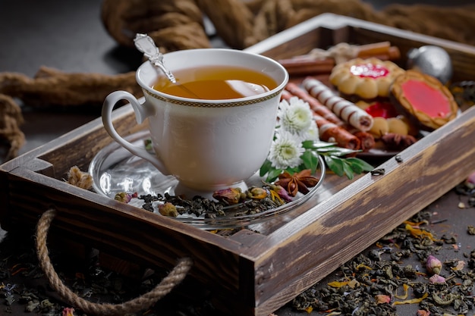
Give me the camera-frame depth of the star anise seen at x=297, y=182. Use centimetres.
79 centimetres

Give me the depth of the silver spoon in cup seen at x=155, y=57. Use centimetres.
79 centimetres

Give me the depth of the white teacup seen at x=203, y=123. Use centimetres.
74 centimetres

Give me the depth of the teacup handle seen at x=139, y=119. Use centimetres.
76 centimetres

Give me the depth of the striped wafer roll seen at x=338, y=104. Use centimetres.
92 centimetres

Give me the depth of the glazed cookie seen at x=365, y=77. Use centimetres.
94 centimetres

